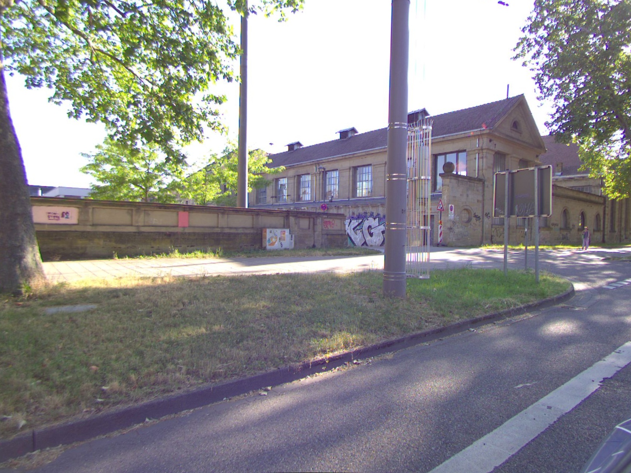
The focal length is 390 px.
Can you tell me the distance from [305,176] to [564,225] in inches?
1035

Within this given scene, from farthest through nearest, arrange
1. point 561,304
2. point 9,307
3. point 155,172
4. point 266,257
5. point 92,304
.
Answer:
point 155,172 → point 266,257 → point 561,304 → point 92,304 → point 9,307

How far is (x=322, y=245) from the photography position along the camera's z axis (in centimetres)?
1784

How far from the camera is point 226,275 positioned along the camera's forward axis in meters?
9.03

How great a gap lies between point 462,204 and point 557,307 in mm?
18757

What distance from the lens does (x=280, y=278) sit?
354 inches

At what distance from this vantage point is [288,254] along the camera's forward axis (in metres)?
14.1

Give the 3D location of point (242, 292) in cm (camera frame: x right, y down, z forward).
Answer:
(-137, 101, 734)

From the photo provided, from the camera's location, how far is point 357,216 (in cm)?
3118

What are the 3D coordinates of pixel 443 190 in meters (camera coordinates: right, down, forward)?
(8.16, -2.80, 24.93)

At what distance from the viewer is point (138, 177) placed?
1829cm

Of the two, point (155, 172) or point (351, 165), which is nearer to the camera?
point (155, 172)

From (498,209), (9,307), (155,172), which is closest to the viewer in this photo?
(9,307)

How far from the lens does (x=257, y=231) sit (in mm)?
15754

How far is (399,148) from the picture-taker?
7432 mm

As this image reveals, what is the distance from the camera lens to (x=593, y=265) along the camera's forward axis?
14974 mm

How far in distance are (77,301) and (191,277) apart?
104 inches

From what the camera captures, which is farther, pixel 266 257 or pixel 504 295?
pixel 266 257

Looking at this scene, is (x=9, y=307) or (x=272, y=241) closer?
(x=9, y=307)

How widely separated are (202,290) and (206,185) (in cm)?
2195

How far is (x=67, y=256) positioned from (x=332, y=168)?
31.1 meters

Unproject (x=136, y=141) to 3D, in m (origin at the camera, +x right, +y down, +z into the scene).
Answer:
(-4.89, -2.49, 10.64)

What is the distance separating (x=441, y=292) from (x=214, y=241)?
30.5 feet
